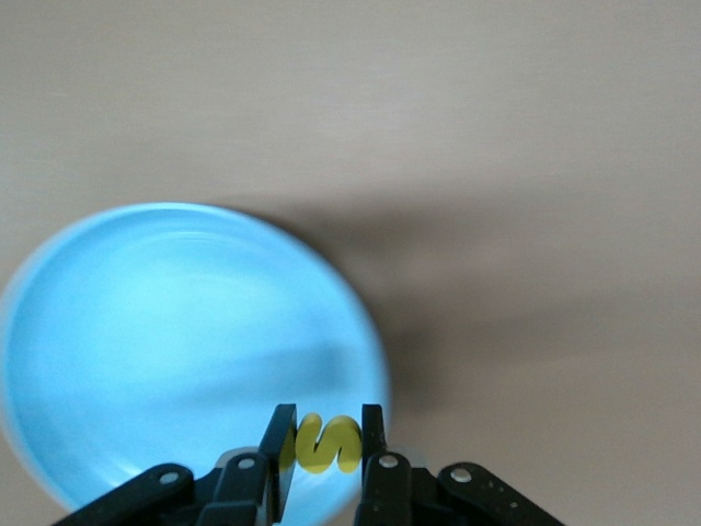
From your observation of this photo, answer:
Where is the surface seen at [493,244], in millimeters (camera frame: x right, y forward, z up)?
(73, 220, 12)

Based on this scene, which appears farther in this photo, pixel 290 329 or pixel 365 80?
pixel 290 329

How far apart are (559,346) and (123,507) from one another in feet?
0.702

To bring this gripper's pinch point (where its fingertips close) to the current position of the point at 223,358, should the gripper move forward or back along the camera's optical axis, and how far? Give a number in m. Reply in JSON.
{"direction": "forward", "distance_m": 0.067}

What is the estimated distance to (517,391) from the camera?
238 millimetres

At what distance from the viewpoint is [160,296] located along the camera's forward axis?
0.738ft

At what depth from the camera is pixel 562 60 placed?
0.657 ft

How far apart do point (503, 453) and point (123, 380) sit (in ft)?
0.726

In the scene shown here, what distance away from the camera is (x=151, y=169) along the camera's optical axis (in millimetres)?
216

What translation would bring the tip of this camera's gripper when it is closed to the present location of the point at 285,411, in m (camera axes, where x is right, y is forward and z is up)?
(-0.014, -0.011, 0.010)

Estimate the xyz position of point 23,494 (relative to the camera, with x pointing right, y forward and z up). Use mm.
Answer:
(-204, 261, -140)

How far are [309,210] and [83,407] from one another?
0.169 m

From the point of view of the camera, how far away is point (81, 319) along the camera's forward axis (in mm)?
226

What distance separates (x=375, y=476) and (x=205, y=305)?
0.147 metres

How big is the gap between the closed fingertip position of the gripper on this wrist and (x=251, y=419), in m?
0.091

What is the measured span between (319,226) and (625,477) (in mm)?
231

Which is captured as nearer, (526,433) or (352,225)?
(352,225)

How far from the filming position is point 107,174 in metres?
0.217

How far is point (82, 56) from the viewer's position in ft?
0.674

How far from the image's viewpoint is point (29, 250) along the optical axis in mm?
227

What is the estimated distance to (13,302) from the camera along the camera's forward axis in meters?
0.209

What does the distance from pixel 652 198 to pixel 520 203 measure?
6.6cm

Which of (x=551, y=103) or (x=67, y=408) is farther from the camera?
(x=67, y=408)

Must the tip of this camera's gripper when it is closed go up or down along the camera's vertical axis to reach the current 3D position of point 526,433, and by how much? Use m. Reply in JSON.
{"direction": "down", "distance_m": 0.033}

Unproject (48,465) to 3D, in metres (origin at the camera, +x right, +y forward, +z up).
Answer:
(-0.168, 0.231, -0.109)
